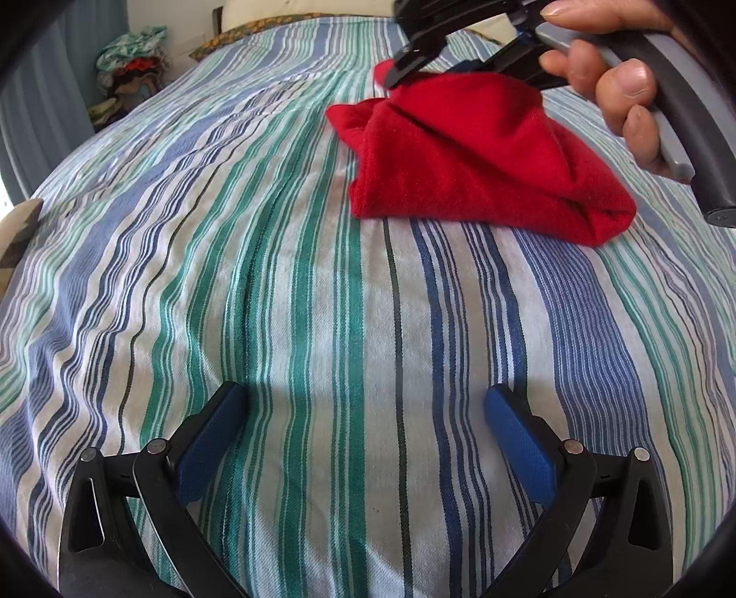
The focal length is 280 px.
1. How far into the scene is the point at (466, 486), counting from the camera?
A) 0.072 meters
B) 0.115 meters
A) 0.072 meters
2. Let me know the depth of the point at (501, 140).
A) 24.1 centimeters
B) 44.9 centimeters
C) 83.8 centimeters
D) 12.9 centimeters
D) 12.9 centimeters
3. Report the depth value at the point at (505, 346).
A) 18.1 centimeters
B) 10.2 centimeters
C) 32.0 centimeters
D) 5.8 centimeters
B) 10.2 centimeters
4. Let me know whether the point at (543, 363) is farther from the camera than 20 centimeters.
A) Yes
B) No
B) No
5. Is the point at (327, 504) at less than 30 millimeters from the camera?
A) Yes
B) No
B) No
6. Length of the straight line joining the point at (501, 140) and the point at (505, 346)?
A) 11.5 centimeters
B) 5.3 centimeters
A) 11.5 centimeters
